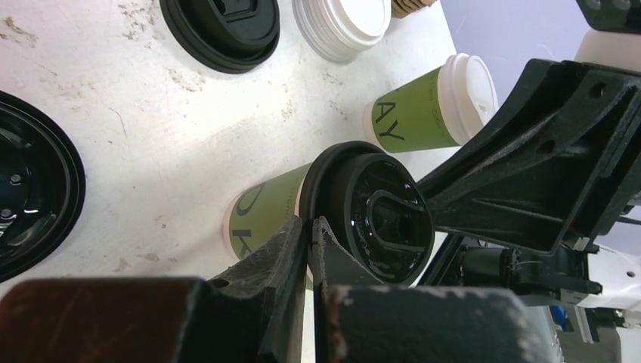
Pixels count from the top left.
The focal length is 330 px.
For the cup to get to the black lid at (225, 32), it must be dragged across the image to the left.
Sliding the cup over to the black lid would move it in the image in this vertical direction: up.
